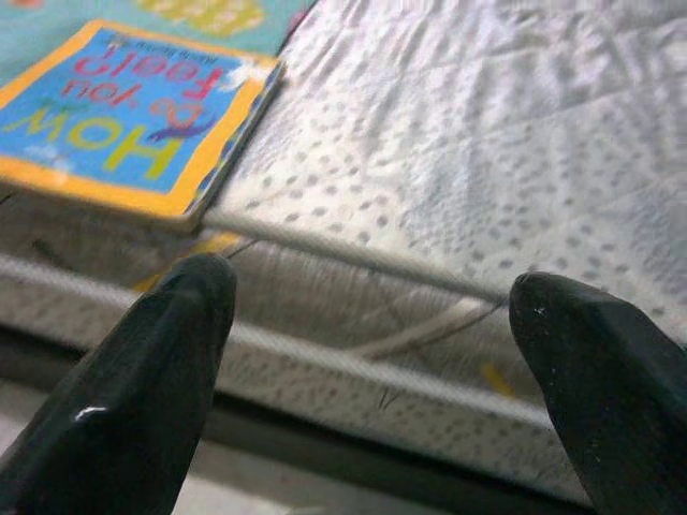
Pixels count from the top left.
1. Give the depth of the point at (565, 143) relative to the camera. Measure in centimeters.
~33.1 cm
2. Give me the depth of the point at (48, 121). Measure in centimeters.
~27.1 cm
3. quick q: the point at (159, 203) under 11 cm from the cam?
no
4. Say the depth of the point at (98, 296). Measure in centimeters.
~28.2 cm
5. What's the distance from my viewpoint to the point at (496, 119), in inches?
~13.4 in
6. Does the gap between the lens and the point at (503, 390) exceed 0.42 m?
no
